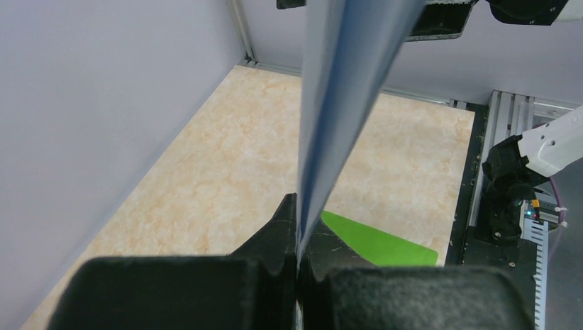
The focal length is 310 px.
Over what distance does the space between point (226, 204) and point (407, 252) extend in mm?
392

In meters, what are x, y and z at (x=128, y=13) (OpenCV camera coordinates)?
(-0.340, -0.316, 0.638)

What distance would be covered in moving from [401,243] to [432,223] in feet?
0.25

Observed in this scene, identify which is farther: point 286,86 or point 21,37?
point 286,86

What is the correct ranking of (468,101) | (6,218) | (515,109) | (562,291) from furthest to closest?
(468,101) → (515,109) → (6,218) → (562,291)

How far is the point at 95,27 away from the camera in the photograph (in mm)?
589

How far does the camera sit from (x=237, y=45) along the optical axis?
98.2 cm

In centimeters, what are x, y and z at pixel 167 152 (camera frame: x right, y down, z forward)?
(-32.4, -3.2, 81.0)

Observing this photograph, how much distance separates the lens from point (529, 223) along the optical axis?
0.56 metres

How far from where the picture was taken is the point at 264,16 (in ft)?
2.94

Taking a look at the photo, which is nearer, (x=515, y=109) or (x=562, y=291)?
(x=562, y=291)

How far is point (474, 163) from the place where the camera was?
658mm

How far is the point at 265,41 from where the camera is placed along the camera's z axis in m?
0.97

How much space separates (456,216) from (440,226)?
0.144 ft

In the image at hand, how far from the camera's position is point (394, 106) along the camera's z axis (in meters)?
0.78

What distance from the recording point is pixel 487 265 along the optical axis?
0.53 m

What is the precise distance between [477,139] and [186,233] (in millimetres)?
693

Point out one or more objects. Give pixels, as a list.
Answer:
- sheets [340,87]
